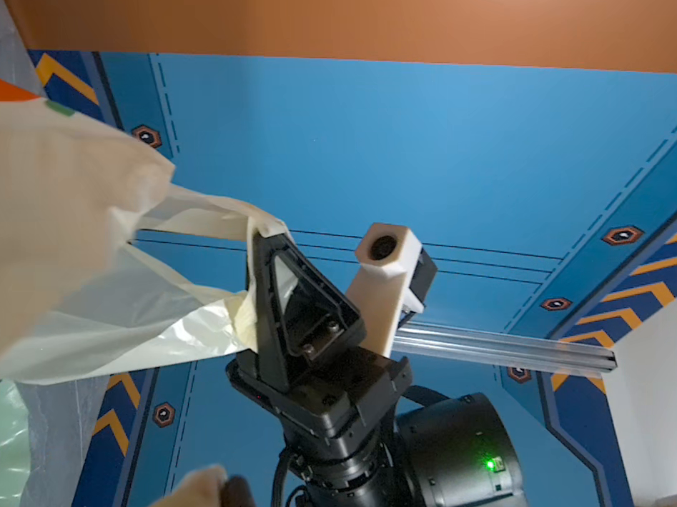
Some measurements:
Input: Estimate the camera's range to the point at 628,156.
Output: Estimated at 666 millimetres.
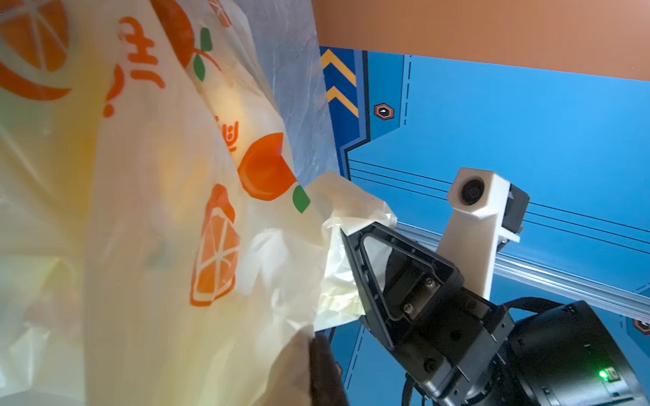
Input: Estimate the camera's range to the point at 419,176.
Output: Estimated at 782 millimetres.
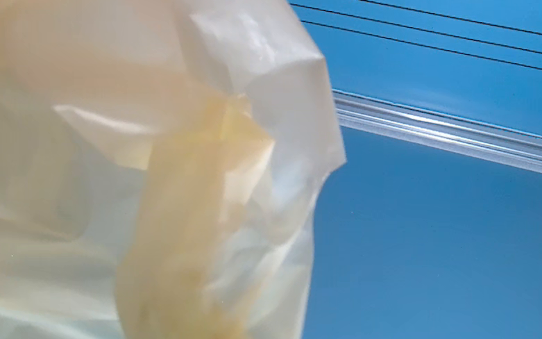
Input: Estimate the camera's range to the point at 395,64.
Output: Estimated at 770 millimetres.
